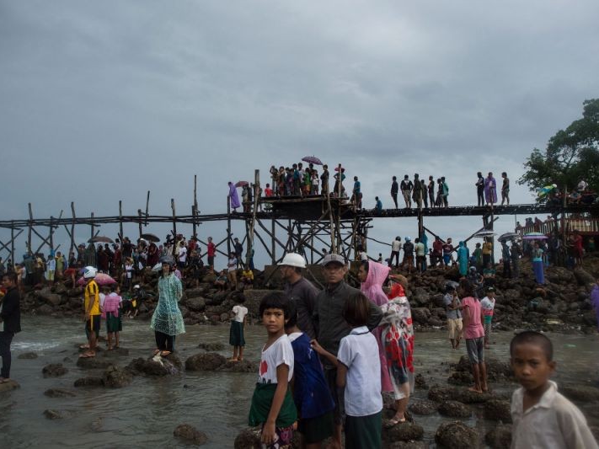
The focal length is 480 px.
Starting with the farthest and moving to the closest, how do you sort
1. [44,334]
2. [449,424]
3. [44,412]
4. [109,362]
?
[44,334]
[109,362]
[44,412]
[449,424]

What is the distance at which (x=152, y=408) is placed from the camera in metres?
6.12

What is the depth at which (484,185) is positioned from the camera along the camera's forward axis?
21.3 meters

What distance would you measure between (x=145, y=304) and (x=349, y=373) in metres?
18.2

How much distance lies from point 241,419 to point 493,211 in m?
18.5

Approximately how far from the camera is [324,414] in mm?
3405

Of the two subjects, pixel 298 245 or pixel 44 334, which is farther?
pixel 298 245

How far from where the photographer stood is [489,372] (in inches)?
302

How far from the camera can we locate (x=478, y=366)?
6.33m

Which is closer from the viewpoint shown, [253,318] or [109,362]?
[109,362]

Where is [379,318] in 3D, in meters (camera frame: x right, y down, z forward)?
(0.69, 0.82, 4.16)

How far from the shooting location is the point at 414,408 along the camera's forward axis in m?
5.84

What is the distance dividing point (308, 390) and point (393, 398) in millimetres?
3282

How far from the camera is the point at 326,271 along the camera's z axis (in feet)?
14.3

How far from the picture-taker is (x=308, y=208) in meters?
19.7

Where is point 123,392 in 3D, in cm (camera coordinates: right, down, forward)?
(-252, 240, 694)

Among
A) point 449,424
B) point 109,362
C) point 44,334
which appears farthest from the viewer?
point 44,334

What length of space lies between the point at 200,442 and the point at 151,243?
20445mm

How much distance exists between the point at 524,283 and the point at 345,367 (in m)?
17.8

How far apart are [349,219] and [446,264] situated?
479 centimetres

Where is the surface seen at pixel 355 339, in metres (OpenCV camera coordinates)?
(0.41, 0.83, 3.46)

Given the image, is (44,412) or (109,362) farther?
(109,362)

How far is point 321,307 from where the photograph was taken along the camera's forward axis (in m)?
4.42
